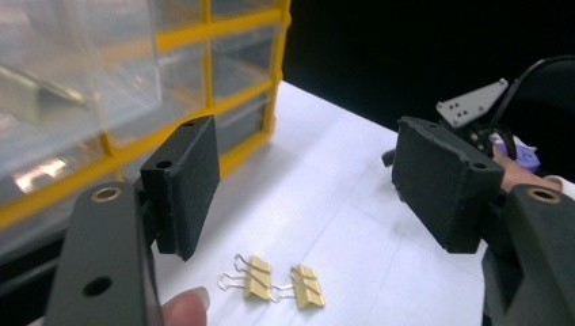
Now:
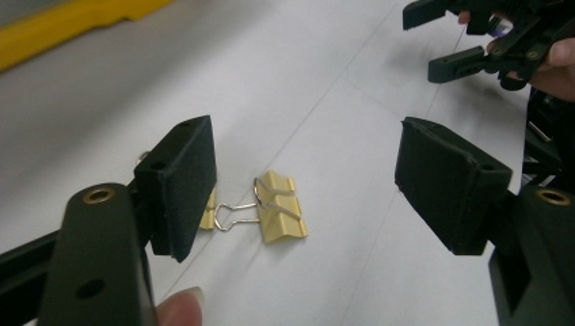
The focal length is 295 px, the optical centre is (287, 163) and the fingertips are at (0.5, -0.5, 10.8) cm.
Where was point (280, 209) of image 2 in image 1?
[306, 286]
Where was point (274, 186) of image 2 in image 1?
[303, 273]
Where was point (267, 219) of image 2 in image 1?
[300, 293]
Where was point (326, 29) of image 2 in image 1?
[335, 170]
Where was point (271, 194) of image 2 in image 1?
[301, 278]
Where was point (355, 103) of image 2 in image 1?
[355, 219]
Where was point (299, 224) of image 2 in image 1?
[319, 297]
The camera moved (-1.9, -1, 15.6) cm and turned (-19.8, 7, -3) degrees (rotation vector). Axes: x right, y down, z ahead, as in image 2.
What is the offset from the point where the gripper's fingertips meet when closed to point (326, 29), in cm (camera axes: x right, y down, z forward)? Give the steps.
In image 1: (335, 170)
Lens distortion: small
With the camera's turn undone = (335, 170) rotated by (19.8, -7, 3) degrees = (302, 67)
Shift in y = 67 - 29 = 38 px
Pixels from centre = 67 - 163 = -96 px
Depth = (focal length × move down - pixels from centre × move ahead) / shift = (295 × (-1) - (-96) × 15.6) / 38 = (-295 - (-1497.6)) / 38 = 1202.6 / 38 = 31.6 cm
Right of the camera = (x - centre x) × depth / focal length = (326 - 287) × 31.6 / 295 = 4.2 cm
Down from the camera = (y - centre y) × depth / focal length = (29 - 163) × 31.6 / 295 = -14.4 cm
Offset = (right, down, depth) - fingertips = (4.2, -14.4, 31.6) - (0.5, -0.5, 10.8) = (3.7, -13.9, 20.8) cm
Between the fingers? no
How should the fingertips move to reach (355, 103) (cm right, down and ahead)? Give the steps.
In image 1: (355, 219)
Lens distortion: small
With the camera's turn undone = (355, 219) rotated by (19.8, -7, 3) degrees = (317, 118)
Shift in x = 317 - 355 = -38 px
Pixels from centre = 317 - 287 = 30 px
Depth = (focal length × move right - pixels from centre × move ahead) / shift = (295 × (-1.9) - 30 × 15.6) / (-38) = (-560.5 - 468) / (-38) = -1028.5 / (-38) = 27.1 cm
Right of the camera = (x - centre x) × depth / focal length = (355 - 287) × 27.1 / 295 = 6.2 cm
Down from the camera = (y - centre y) × depth / focal length = (103 - 163) × 27.1 / 295 = -5.5 cm
Offset = (right, down, depth) - fingertips = (6.2, -5.5, 27.1) - (0.5, -0.5, 10.8) = (5.7, -5.0, 16.3) cm
Between the fingers? no
